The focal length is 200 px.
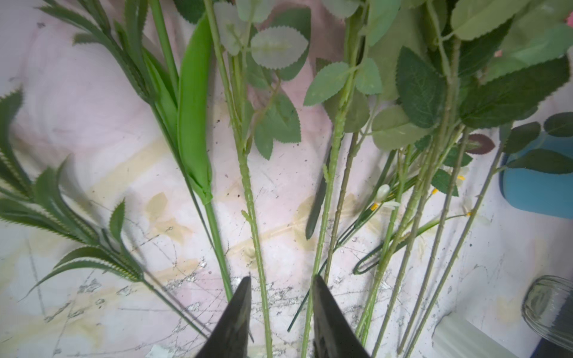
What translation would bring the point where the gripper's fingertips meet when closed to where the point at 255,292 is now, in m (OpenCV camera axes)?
(-0.023, 0.046, 0.079)

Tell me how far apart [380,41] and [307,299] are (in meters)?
0.212

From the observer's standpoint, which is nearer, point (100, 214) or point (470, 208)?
point (100, 214)

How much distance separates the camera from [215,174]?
148 millimetres

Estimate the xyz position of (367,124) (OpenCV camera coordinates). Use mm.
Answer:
(64, -35, 150)

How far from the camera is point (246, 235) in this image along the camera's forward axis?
163 mm

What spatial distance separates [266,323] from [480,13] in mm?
250

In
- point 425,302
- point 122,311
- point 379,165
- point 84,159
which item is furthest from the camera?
point 425,302

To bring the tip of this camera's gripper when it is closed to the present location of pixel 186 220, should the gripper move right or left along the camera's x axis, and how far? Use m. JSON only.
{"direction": "left", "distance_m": 0.070}

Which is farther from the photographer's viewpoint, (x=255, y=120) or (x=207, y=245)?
(x=207, y=245)

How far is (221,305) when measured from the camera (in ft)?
0.544

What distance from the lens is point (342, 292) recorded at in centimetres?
20.9

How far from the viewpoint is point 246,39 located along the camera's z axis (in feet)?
0.328

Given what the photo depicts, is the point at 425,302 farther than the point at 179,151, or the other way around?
the point at 425,302

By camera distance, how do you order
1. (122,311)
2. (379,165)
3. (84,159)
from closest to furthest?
(84,159)
(122,311)
(379,165)

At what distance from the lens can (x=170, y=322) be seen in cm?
15.4

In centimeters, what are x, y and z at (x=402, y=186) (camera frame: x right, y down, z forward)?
(11.3, 1.1, 18.9)

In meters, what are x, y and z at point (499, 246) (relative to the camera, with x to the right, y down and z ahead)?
(0.327, 0.103, 0.301)

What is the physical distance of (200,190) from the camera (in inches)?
5.28

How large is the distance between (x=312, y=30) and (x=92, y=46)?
142mm

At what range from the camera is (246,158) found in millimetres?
136

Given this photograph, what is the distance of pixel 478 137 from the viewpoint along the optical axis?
0.604 feet

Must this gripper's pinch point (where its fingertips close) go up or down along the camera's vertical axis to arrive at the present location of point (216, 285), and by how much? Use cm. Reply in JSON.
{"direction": "down", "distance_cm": 3.4}

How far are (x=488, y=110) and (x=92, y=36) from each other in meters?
0.240

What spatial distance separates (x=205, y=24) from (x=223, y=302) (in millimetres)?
186

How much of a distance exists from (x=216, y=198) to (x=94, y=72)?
10.0cm

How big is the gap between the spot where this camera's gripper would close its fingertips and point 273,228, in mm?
76
